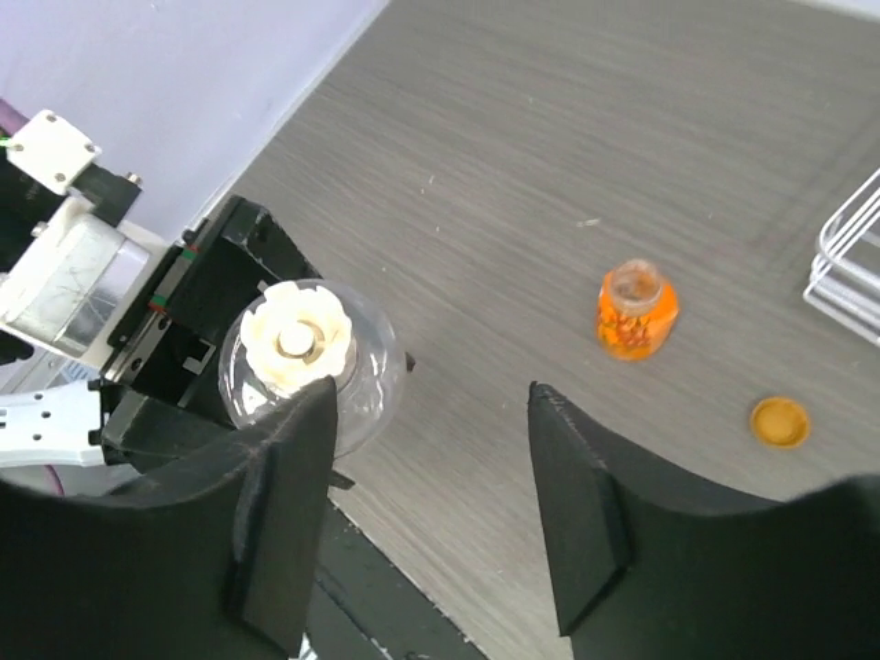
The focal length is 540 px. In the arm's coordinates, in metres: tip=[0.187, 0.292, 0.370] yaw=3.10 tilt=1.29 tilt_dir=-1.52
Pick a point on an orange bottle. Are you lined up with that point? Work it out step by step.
Orange bottle: pixel (637, 312)
Spot straight below the gripper: (562, 503)
Error right in the picture ≈ 0.074 m
Error up in the picture ≈ 0.125 m
Picture right, in the arm's axes = (cos(yaw), sin(yaw)) = (cos(3.10), sin(3.10)) = (-0.999, 0.042)
Picture up, in the arm's axes = (-sin(yaw), cos(yaw)) = (-0.042, -0.999)
Move = error right × picture right + error up × picture up = 0.074 × (-0.999, 0.042) + 0.125 × (-0.042, -0.999) = (-0.079, -0.122) m
Target = tip + move = (0.187, 0.292) + (-0.079, -0.122) = (0.108, 0.170) m
Length of the move = √((-0.079)² + (-0.122)²) = 0.145 m
Lined up (within 0.02 m)? 0.145 ≥ 0.02, so no
